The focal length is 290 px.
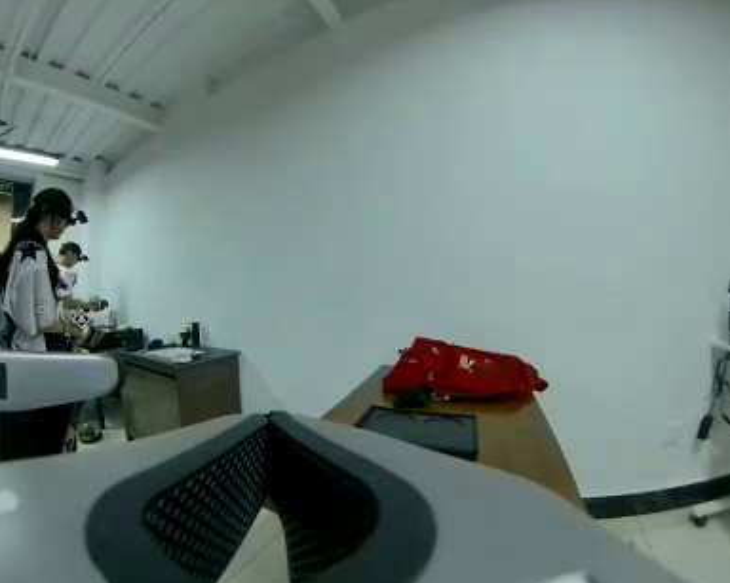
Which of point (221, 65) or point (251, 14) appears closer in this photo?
point (251, 14)

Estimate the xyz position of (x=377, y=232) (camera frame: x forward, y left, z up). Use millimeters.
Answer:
(1344, -62, 271)

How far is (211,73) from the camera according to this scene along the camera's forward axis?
1.678 meters

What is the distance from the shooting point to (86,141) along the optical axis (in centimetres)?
192.6

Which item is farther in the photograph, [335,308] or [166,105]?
[166,105]

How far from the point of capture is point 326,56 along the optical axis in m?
1.395

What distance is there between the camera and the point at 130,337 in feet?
6.282

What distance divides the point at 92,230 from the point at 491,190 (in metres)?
3.928

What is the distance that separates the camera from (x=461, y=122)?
120.1 cm

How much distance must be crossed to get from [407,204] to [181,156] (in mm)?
1845

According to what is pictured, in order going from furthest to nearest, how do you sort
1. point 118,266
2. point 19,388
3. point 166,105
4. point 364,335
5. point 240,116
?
point 118,266, point 166,105, point 240,116, point 364,335, point 19,388

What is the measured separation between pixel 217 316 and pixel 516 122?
1937 mm

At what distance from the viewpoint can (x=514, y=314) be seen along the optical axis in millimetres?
1164

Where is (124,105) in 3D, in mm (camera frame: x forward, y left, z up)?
(1554, 1880, 1601)

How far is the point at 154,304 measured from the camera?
1.977m

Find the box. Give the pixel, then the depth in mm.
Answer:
(424,428), 574 mm

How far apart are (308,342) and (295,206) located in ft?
2.427

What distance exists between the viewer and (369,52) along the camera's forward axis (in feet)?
4.309
